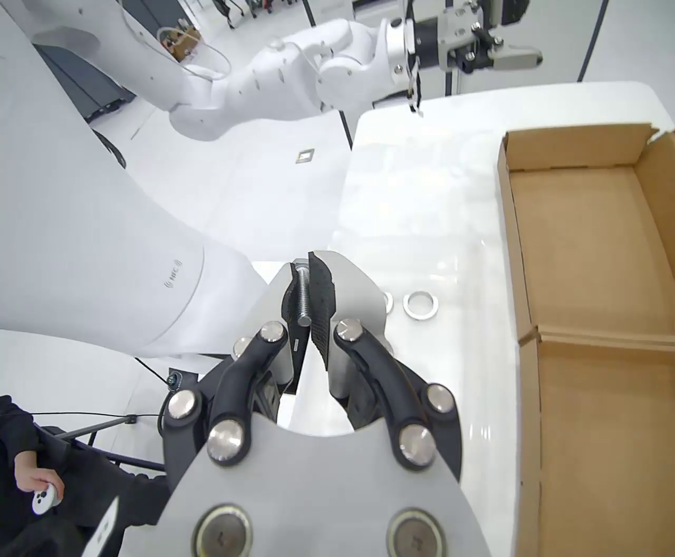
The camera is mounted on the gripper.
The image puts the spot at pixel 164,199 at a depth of 7 feet.
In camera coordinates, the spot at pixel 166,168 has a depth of 8 feet.
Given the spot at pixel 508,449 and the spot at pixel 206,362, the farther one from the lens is the spot at pixel 206,362.
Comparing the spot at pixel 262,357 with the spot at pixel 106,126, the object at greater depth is the spot at pixel 106,126.
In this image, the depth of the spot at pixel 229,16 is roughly 11 feet.
